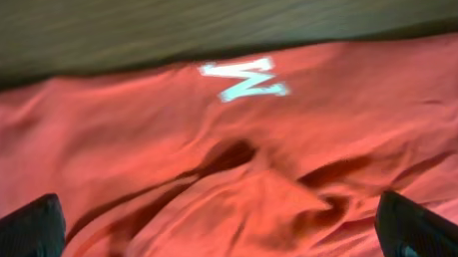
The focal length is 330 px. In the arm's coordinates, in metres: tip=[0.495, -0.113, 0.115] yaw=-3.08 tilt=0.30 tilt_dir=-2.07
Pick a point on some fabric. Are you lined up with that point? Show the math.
Fabric: pixel (220, 163)
Where the gripper would land: (192, 114)
Offset right in the image ≈ 0.017 m
Offset up in the image ≈ -0.033 m
Image right, in the arm's axes = (cos(yaw), sin(yaw)) = (cos(-3.08), sin(-3.08)) = (-0.998, -0.062)
Image up, in the arm's axes = (-sin(yaw), cos(yaw)) = (0.062, -0.998)
Move = offset right × image right + offset up × image up = 0.017 × (-0.998, -0.062) + (-0.033) × (0.062, -0.998) = (-0.019, 0.032) m
Goal = tip + move = (0.495, -0.113) + (-0.019, 0.032) = (0.476, -0.081) m
Length of the move = √((-0.019)² + 0.032²) = 0.037 m
Lined up (within 0.02 m)? 0.037 ≥ 0.02, so no
